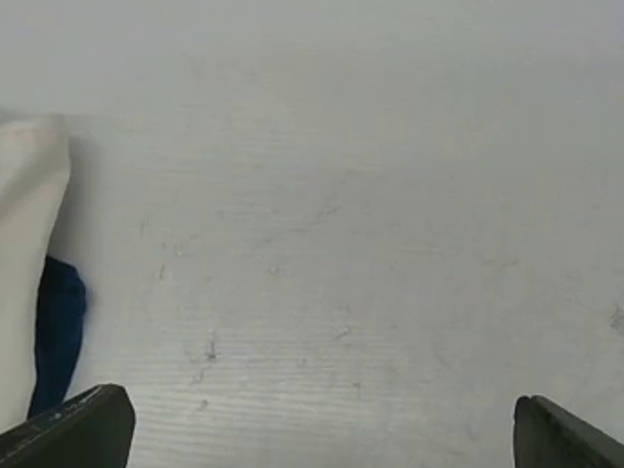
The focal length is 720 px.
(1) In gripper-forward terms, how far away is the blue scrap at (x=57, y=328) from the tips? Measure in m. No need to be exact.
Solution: 0.11 meters
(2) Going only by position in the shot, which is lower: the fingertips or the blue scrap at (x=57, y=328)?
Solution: the fingertips
